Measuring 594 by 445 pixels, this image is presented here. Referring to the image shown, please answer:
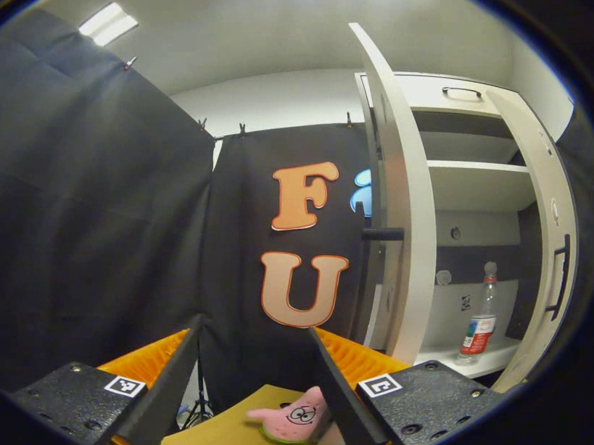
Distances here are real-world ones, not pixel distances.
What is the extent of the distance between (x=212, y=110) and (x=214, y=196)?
52.33 inches

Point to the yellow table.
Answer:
[217,438]

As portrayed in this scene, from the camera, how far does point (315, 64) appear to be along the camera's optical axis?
1.56 m

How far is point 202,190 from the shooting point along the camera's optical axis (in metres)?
0.93

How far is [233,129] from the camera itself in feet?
3.80

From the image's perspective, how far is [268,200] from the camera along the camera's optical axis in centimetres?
93.9

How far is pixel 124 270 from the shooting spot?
50.5 cm

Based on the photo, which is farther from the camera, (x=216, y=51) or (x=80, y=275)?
(x=216, y=51)

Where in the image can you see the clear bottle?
(480,332)

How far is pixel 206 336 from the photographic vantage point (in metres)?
0.78

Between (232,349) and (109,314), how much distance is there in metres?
0.56

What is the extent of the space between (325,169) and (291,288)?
538mm

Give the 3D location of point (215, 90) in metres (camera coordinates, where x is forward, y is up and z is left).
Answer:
(1.803, 1.465, 0.721)

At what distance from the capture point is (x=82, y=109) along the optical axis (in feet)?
1.12

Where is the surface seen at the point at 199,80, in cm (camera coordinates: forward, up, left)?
(181.6, 167.9, 92.9)

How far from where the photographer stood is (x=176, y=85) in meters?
1.86

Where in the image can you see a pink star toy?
(291, 417)

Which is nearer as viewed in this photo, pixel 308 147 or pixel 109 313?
pixel 109 313

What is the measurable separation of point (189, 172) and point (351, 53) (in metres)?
1.69

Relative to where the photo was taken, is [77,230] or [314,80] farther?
[314,80]
